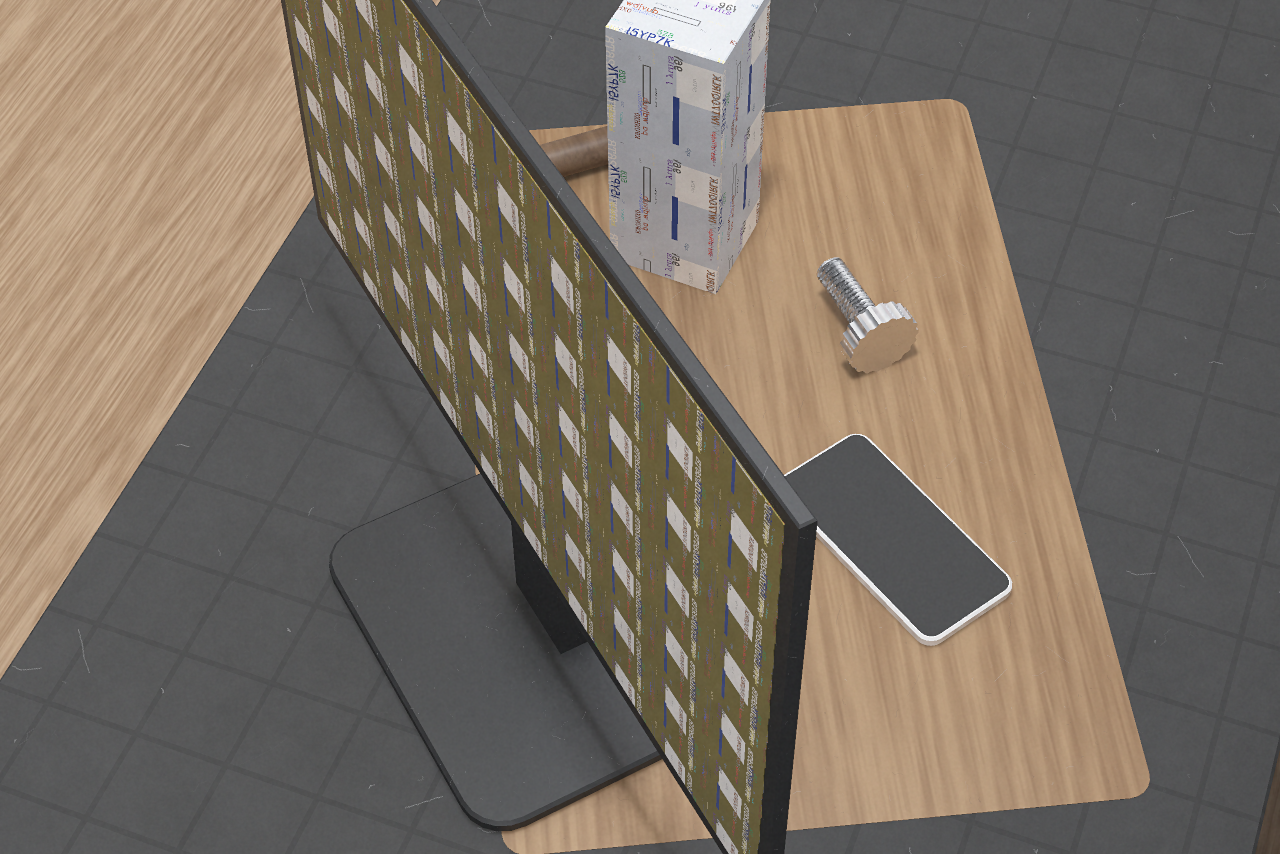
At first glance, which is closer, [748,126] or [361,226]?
[361,226]

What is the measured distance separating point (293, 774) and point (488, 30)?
60.4 cm

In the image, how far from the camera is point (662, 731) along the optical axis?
1.093 metres

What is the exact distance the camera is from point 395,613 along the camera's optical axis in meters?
1.284

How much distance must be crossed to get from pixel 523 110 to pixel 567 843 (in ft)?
1.842

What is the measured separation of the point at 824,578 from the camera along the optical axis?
130.9 centimetres

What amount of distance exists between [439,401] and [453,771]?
203 mm

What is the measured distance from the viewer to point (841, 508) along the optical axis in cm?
133.0

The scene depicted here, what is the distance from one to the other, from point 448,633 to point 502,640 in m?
0.031

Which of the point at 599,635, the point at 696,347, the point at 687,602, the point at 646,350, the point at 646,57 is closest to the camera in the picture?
the point at 646,350

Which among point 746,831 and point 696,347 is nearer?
point 746,831

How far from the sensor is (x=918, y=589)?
129.4 centimetres

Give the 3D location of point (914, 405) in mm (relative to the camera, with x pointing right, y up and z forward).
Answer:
(170, 13, 1388)

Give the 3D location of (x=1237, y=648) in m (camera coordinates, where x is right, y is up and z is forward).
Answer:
(0.340, -0.126, 1.279)

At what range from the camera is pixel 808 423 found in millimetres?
1380

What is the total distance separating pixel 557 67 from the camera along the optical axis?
1.575 metres

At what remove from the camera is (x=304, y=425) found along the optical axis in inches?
54.37
